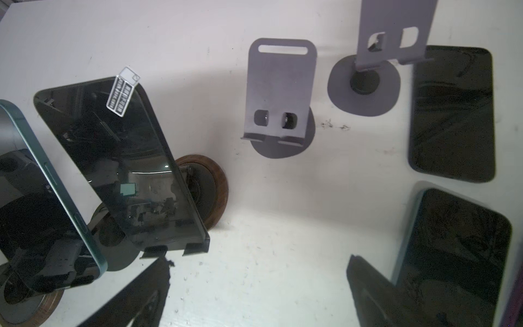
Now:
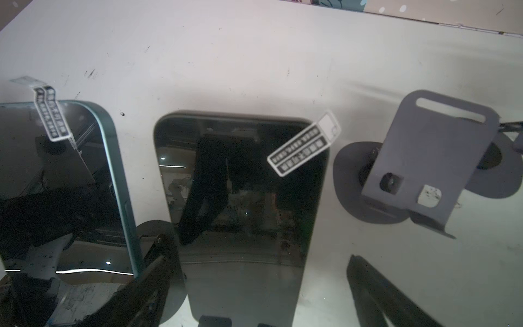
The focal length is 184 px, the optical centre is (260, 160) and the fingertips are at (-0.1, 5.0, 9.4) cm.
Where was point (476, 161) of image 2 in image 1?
[312, 85]
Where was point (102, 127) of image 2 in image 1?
[10, 115]
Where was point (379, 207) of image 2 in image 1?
[260, 138]
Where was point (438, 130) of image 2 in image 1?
[279, 67]
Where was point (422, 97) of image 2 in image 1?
[262, 44]
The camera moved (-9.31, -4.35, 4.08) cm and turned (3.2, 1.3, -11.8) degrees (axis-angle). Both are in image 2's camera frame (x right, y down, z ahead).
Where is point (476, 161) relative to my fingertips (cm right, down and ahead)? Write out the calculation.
Match in image 1: (312, 85)
Lens distortion: small
With the camera's turn undone = (312, 85) rotated by (-3.2, -1.3, 11.8) degrees = (319, 108)
Parallax in x = 319 − 476 = -157 px
Pixels from centre = 319 − 260 = 59 px
Depth = (focal length × move right − pixels from centre × move ahead) / parallax = (184 × (-9.31) − 59 × 4.08) / (-157) = (-1713.04 − 240.72) / (-157) = -1953.76 / (-157) = 12.4 cm
Right of the camera = (x − centre x) × depth / focal length = (476 − 260) × 12.4 / 184 = 14.6 cm
Down from the camera = (y − centre y) × depth / focal length = (161 − 160) × 12.4 / 184 = 0.1 cm
From the fingertips = (right, down, depth) − fingertips = (14.6, 0.1, 12.4) − (-0.1, 5.0, 9.4) = (14.7, -4.9, 3.0) cm
Between the fingers? no
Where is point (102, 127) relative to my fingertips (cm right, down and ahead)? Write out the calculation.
Match in image 1: (10, 115)
Lens distortion: small
With the camera's turn undone = (10, 115) rotated by (-3.2, -1.3, 11.8) degrees = (17, 74)
Parallax in x = 17 − 102 = -85 px
Pixels from centre = 17 − 260 = -243 px
Depth = (focal length × move right − pixels from centre × move ahead) / parallax = (184 × (-9.31) − (-243) × 4.08) / (-85) = (-1713.04 − (-991.44)) / (-85) = -721.6 / (-85) = 8.5 cm
Right of the camera = (x − centre x) × depth / focal length = (102 − 260) × 8.5 / 184 = -7.3 cm
Down from the camera = (y − centre y) × depth / focal length = (127 − 160) × 8.5 / 184 = -1.5 cm
From the fingertips = (right, down, depth) − fingertips = (-7.3, -1.5, 8.5) − (-0.1, 5.0, 9.4) = (-7.2, -6.5, -0.9) cm
Between the fingers? no
